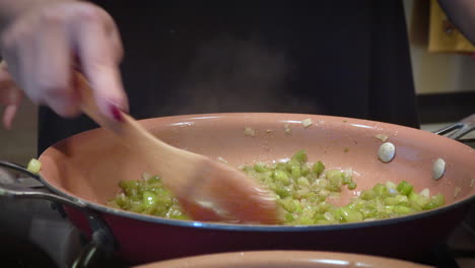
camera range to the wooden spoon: 21.3 inches
